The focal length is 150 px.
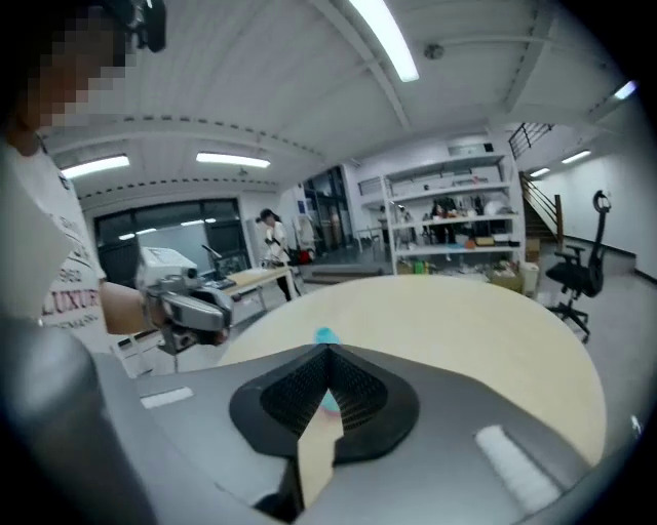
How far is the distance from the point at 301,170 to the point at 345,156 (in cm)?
124.6

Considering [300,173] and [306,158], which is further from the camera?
[300,173]

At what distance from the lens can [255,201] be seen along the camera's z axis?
12.725ft

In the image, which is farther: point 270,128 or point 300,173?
point 300,173

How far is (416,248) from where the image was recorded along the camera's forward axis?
2.297 m

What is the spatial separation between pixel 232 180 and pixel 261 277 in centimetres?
332.2

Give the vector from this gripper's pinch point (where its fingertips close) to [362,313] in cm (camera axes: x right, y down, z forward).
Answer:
(12.9, 11.2, 42.7)

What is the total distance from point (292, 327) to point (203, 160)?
2642 mm

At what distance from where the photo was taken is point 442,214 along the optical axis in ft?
6.172

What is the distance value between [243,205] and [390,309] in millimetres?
4353

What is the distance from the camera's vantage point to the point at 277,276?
1704 mm

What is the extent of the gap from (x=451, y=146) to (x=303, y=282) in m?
8.326

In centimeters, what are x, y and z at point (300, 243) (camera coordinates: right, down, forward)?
(-91.4, -76.5, 492.3)

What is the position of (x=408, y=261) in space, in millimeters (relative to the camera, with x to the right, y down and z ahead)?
(1313, -86, 2399)

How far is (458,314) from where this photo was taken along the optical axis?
0.380 meters

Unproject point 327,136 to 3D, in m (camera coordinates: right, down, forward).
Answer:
(-0.011, -2.430, 2.387)

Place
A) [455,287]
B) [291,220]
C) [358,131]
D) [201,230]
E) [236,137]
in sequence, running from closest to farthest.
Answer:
[455,287], [236,137], [358,131], [201,230], [291,220]

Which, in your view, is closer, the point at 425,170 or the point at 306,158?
the point at 425,170

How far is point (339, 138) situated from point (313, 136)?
522 millimetres

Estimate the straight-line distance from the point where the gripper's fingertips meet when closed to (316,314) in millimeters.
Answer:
493

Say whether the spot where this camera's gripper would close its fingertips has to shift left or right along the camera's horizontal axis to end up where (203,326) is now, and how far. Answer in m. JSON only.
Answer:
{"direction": "left", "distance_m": 0.126}

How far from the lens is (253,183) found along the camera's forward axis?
366.8 cm

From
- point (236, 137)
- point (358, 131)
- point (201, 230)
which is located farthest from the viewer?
point (201, 230)

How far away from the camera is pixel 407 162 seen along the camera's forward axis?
5.627m

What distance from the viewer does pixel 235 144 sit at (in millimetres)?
1958

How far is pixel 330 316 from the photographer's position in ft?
1.809

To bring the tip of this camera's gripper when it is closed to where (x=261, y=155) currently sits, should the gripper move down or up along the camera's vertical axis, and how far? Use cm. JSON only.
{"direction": "up", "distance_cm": 226.5}
